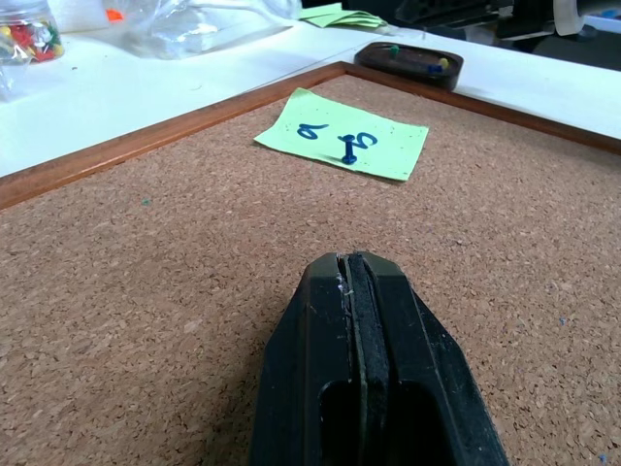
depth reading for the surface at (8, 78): 264 millimetres.
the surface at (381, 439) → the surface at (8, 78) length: 335 millimetres.
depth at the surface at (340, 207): 157 millimetres.
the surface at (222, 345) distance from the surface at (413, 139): 158 millimetres.
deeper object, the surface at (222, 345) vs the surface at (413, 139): The surface at (413, 139).
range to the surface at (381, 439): 61 millimetres.
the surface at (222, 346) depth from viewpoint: 104 millimetres.
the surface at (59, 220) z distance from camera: 139 millimetres.
